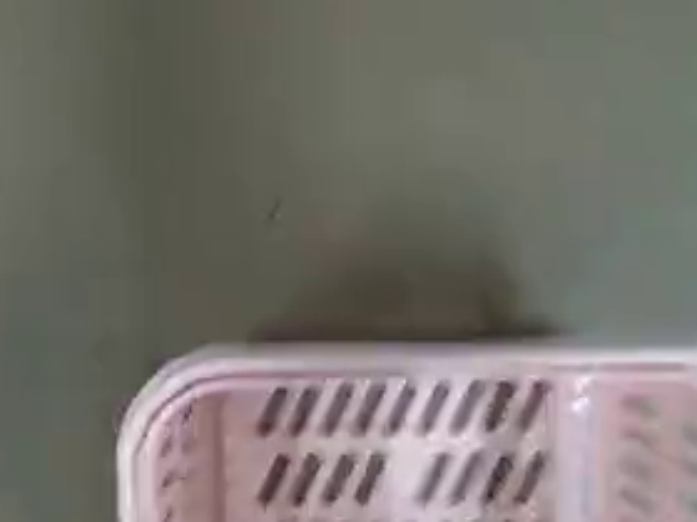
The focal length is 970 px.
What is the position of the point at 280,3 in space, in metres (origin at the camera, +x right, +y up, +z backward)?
(-0.038, 0.141, -0.529)

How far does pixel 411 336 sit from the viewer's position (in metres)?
0.55

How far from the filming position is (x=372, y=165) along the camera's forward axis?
540 mm

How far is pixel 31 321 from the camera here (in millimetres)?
534

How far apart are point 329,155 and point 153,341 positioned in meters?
0.14

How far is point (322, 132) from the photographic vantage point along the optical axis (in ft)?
1.76

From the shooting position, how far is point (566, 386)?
1.826 ft

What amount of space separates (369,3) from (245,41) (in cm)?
7.0

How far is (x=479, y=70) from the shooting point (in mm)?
540

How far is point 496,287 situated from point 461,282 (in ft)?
0.06

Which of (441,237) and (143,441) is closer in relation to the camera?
(143,441)

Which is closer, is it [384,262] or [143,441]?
[143,441]

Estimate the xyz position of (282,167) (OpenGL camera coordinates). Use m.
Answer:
(-0.038, 0.052, -0.537)

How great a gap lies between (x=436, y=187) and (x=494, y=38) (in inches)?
3.36

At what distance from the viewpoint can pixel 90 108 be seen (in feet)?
1.73

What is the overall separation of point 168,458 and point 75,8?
257 millimetres

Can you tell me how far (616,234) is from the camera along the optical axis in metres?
0.55

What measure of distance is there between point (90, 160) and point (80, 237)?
0.144 ft

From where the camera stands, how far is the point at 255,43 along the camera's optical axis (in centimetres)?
53.0

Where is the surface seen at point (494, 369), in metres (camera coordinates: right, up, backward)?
(0.056, -0.043, -0.393)

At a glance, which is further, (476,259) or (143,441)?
(476,259)
